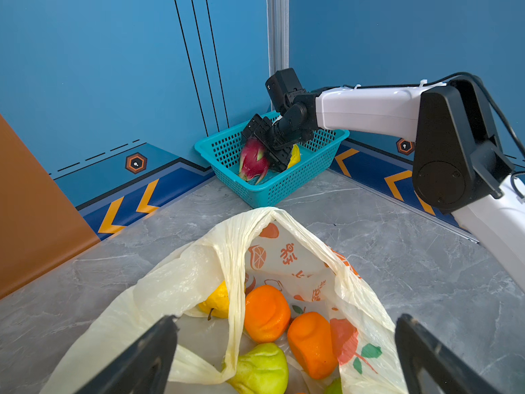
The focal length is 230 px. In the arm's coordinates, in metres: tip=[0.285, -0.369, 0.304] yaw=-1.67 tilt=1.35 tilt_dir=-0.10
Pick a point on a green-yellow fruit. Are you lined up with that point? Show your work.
Green-yellow fruit: pixel (261, 372)
Where the gripper would land if it went straight down: below the picture
Offset right in the picture ≈ -0.026 m
Offset up in the picture ≈ 0.049 m
Picture right, in the arm's axes = (cos(yaw), sin(yaw)) = (cos(-1.67), sin(-1.67)) = (-0.099, -0.995)
Picture up, in the arm's axes = (-sin(yaw), cos(yaw)) = (0.995, -0.099)
Move = offset right · picture right + offset up · picture up = -0.026 · (-0.099, -0.995) + 0.049 · (0.995, -0.099) = (0.051, 0.021) m
New position = tip + move = (0.285, -0.369) + (0.051, 0.021) = (0.336, -0.348) m
Length of the move = √(0.051² + 0.021²) = 0.055 m
Lined up (within 0.02 m)? 0.055 ≥ 0.02, so no
